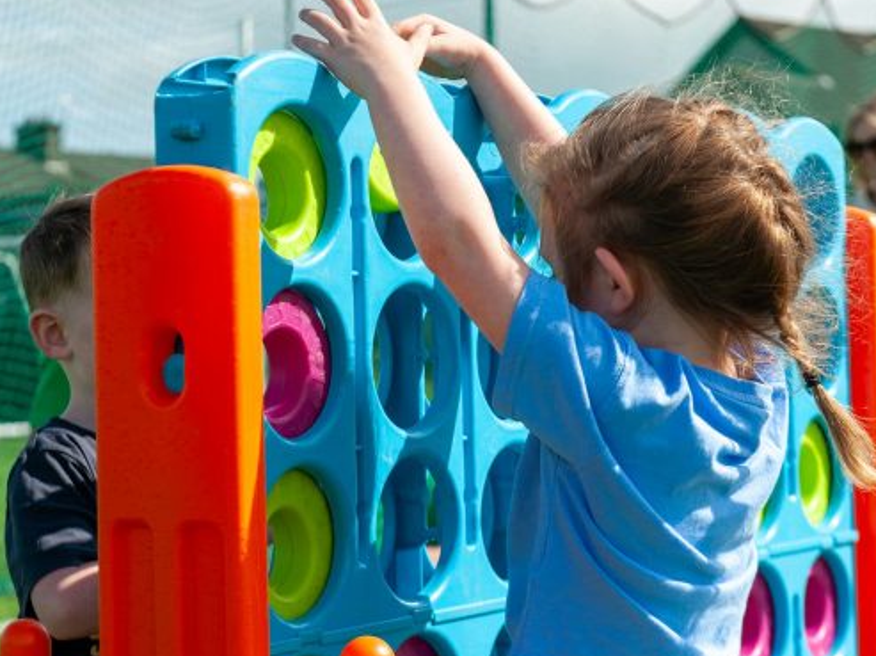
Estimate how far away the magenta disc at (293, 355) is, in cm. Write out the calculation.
Endpoints: (292, 290), (294, 438)
True span ≈ 17.7 cm
Apparent span = √((294 − 292)² + (438 − 290)²) = 148 px
Focal length ≈ 1680 px
Distance = focal length × true span / apparent span = 1680 × 17.7 / 148 = 200.9 cm
